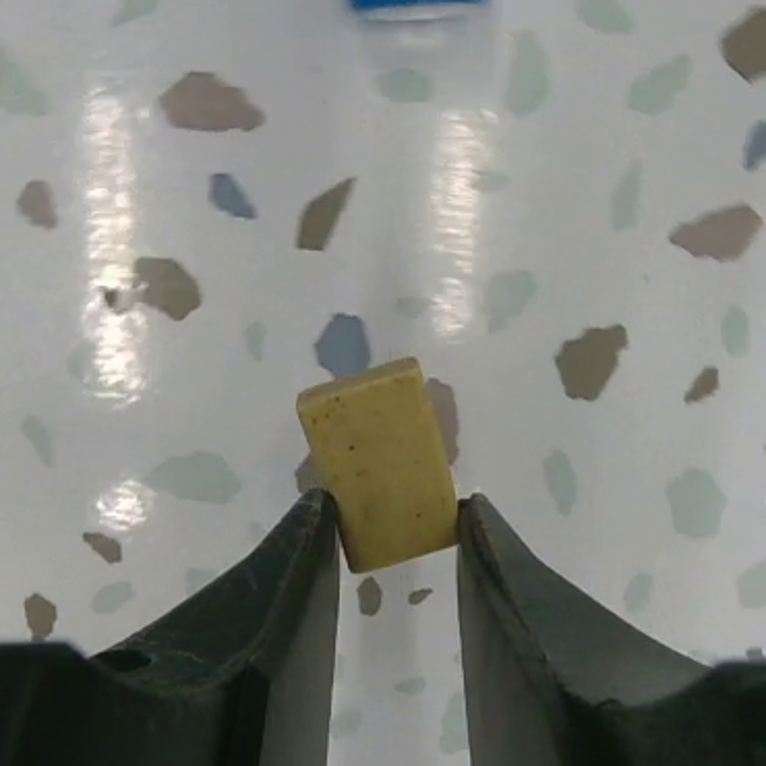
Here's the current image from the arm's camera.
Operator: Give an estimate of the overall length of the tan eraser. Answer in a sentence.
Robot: I make the tan eraser about 3.3 centimetres.
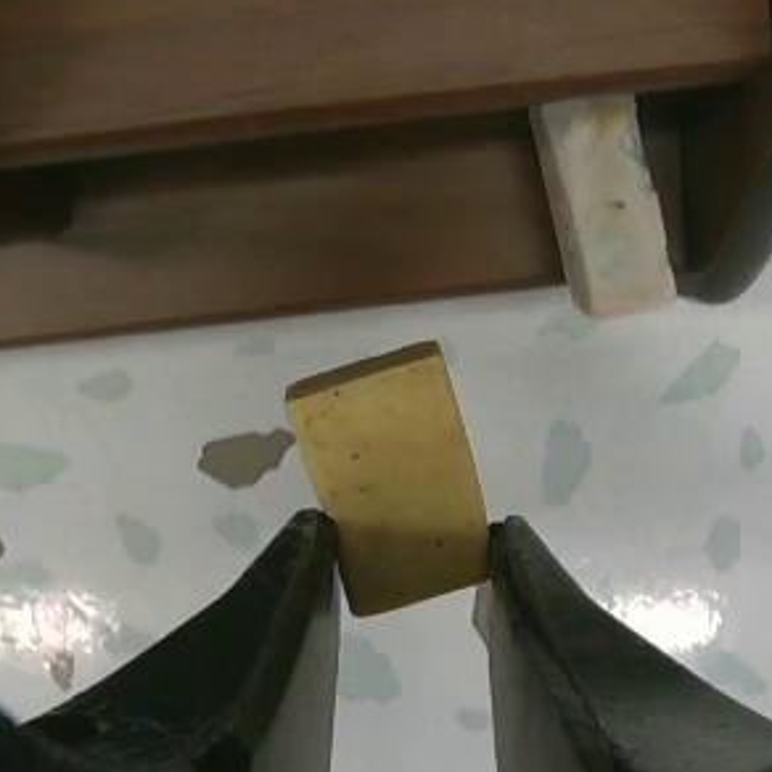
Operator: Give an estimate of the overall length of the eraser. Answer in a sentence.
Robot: I make the eraser about 3.3 centimetres.
